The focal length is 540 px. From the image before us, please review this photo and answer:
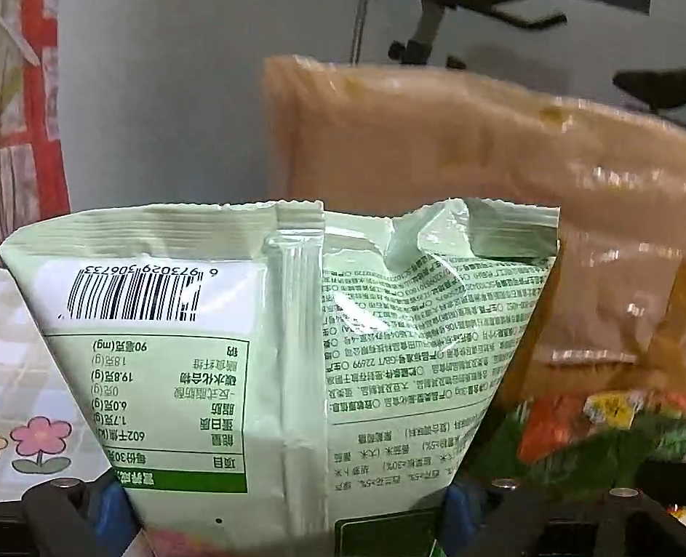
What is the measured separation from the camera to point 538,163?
0.750ft

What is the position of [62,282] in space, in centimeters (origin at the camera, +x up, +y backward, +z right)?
(0.0, -9.4, -5.3)

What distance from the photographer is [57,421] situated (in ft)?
1.03

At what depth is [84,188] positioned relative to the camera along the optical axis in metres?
1.11

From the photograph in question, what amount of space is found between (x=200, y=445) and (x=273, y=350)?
0.02 metres

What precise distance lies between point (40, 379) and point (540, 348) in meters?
0.34

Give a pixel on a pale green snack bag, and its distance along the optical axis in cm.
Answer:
[278, 360], 8.9 cm

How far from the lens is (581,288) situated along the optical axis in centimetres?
26.0

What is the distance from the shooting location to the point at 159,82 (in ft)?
3.88

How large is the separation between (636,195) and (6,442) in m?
0.39

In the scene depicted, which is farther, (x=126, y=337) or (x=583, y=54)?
(x=583, y=54)

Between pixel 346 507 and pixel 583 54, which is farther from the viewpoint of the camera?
pixel 583 54

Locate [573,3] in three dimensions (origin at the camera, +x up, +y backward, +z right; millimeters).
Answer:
(773, -1282, 657)

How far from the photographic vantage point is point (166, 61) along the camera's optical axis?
1180 millimetres

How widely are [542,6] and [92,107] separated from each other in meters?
1.22

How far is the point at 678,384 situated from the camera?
303 mm

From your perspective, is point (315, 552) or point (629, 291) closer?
point (315, 552)

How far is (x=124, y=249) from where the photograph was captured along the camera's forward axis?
0.10m
